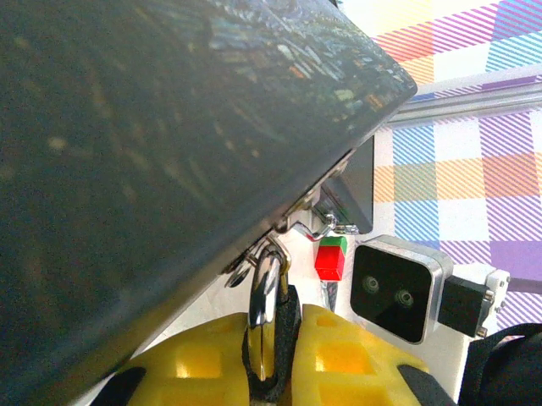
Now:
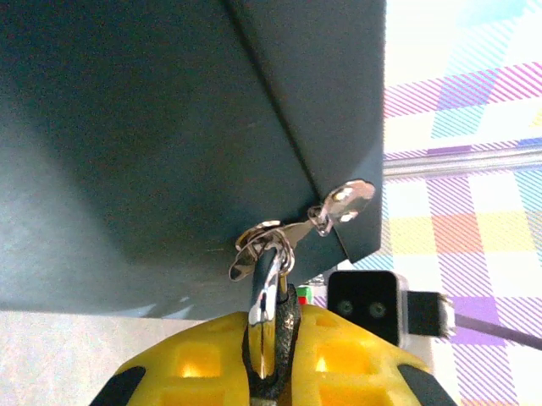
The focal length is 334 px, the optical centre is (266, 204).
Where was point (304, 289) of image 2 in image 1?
[338, 240]
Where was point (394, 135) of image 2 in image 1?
[442, 73]
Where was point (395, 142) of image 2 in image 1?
[443, 80]
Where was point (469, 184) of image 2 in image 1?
[530, 121]
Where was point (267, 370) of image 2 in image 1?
moved
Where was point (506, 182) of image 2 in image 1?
out of view
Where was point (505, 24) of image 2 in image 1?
out of view
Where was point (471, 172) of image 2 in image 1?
[533, 106]
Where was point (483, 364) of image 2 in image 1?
[526, 307]
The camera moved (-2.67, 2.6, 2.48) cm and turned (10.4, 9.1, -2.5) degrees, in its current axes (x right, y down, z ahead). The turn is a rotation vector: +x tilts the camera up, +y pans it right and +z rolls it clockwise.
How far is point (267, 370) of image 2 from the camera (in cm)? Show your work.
In image 1: it moved, so can't triangulate
Depth ≈ 6.5 cm
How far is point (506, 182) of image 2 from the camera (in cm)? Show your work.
In image 1: out of view, so can't triangulate
Depth ≈ 71.5 cm
